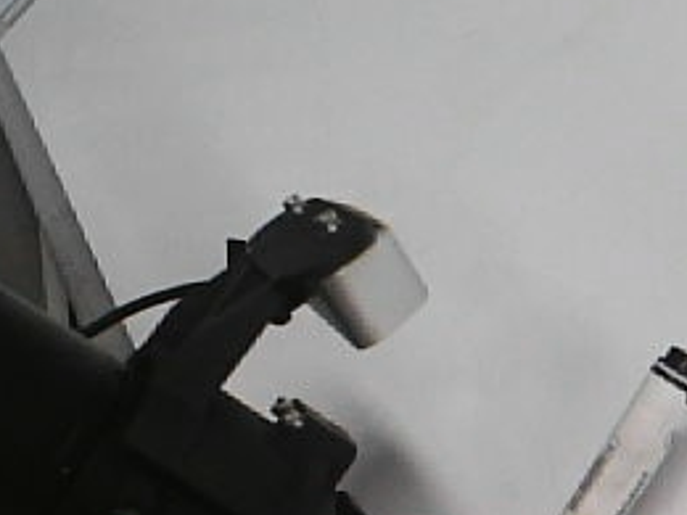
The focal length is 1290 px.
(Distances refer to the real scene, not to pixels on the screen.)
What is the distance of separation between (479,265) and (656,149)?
0.074m

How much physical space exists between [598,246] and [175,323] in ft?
0.555

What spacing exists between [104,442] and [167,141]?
0.376m

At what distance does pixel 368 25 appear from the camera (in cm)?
58.2

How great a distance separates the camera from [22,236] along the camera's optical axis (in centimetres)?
100.6

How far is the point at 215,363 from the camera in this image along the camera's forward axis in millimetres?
300

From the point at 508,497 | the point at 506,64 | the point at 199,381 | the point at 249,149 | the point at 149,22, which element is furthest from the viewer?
the point at 149,22

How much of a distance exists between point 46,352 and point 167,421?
30mm

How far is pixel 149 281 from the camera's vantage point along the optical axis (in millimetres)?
594

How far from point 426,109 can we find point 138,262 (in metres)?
0.165

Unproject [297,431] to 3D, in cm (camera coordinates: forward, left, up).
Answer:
(31.1, 1.1, -4.2)

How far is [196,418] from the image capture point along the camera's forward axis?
0.294m

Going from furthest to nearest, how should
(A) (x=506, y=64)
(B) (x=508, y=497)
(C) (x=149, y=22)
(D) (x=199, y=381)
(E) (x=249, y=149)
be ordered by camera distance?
(C) (x=149, y=22) > (E) (x=249, y=149) > (A) (x=506, y=64) > (B) (x=508, y=497) > (D) (x=199, y=381)

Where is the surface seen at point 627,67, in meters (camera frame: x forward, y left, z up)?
(0.457, -0.100, 0.067)

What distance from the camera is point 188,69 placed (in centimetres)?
67.2

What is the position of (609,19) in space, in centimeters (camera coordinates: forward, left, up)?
(47.6, -9.7, 8.7)

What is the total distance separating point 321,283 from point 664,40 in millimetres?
207

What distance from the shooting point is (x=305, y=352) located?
49.5 centimetres

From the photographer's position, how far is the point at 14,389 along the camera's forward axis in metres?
0.284

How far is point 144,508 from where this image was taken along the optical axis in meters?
0.290

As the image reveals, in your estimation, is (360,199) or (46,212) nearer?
(360,199)

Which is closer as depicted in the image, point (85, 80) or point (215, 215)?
point (215, 215)
